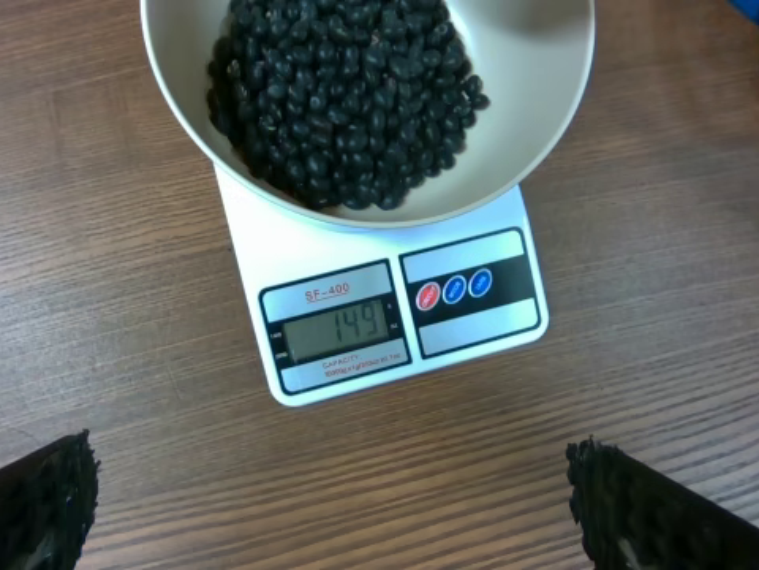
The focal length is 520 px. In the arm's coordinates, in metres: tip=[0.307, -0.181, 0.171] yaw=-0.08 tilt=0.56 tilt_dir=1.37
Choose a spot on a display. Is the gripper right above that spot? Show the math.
Display: at (324, 333)
Going straight down, the gripper lands at: (319, 386)
Error right in the image ≈ 0.002 m
Error up in the image ≈ 0.026 m
Image right, in the arm's axes = (cos(yaw), sin(yaw)) = (cos(-0.08), sin(-0.08)) = (0.997, -0.080)
Image up, in the arm's axes = (-sin(yaw), cos(yaw)) = (0.080, 0.997)
Move = error right × image right + error up × image up = 0.002 × (0.997, -0.080) + 0.026 × (0.080, 0.997) = (0.004, 0.026) m
New position = tip + move = (0.307, -0.181) + (0.004, 0.026) = (0.311, -0.155) m
Length of the move = √(0.004² + 0.026²) = 0.026 m
Lined up (within 0.02 m)? 0.026 ≥ 0.02, so no
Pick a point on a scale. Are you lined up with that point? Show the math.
Scale: at (381, 303)
Going straight down, the gripper lands at: (319, 386)
Error right in the image ≈ 0.031 m
Error up in the image ≈ 0.042 m
Image right, in the arm's axes = (cos(yaw), sin(yaw)) = (cos(-0.08), sin(-0.08)) = (0.997, -0.080)
Image up, in the arm's axes = (-sin(yaw), cos(yaw)) = (0.080, 0.997)
Move = error right × image right + error up × image up = 0.031 × (0.997, -0.080) + 0.042 × (0.080, 0.997) = (0.034, 0.039) m
New position = tip + move = (0.307, -0.181) + (0.034, 0.039) = (0.341, -0.142) m
Length of the move = √(0.034² + 0.039²) = 0.052 m
Lined up (within 0.02 m)? 0.052 ≥ 0.02, so no
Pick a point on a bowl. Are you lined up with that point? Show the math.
Bowl: at (528, 37)
Going straight down, the gripper lands at: (319, 386)
Error right in the image ≈ 0.090 m
Error up in the image ≈ 0.157 m
Image right, in the arm's axes = (cos(yaw), sin(yaw)) = (cos(-0.08), sin(-0.08)) = (0.997, -0.080)
Image up, in the arm's axes = (-sin(yaw), cos(yaw)) = (0.080, 0.997)
Move = error right × image right + error up × image up = 0.090 × (0.997, -0.080) + 0.157 × (0.080, 0.997) = (0.102, 0.149) m
New position = tip + move = (0.307, -0.181) + (0.102, 0.149) = (0.409, -0.032) m
Length of the move = √(0.102² + 0.149²) = 0.181 m
Lined up (within 0.02 m)? 0.181 ≥ 0.02, so no
